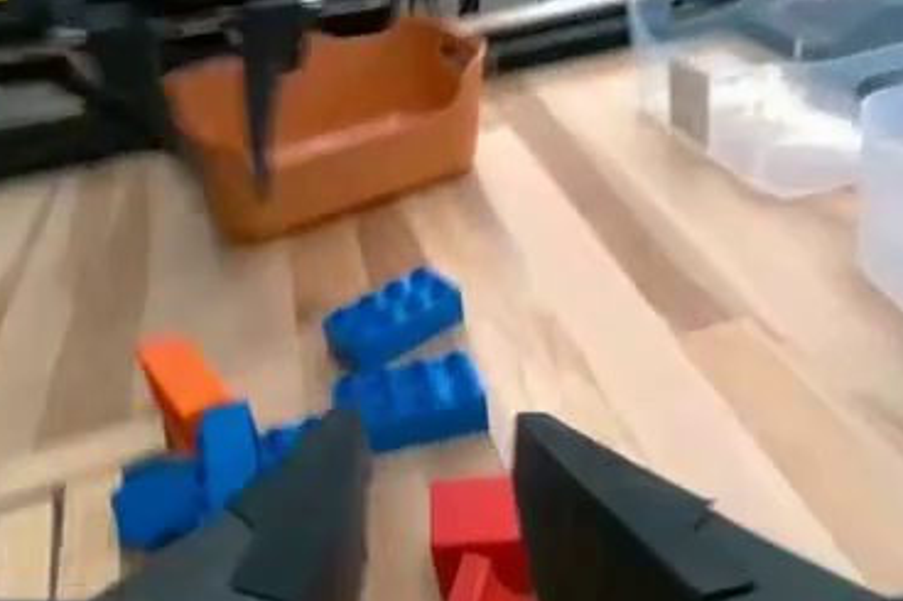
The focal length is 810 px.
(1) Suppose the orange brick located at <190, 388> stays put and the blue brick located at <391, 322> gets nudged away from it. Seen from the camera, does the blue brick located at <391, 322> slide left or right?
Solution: right
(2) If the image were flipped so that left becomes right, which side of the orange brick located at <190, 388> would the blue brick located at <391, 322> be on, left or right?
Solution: left
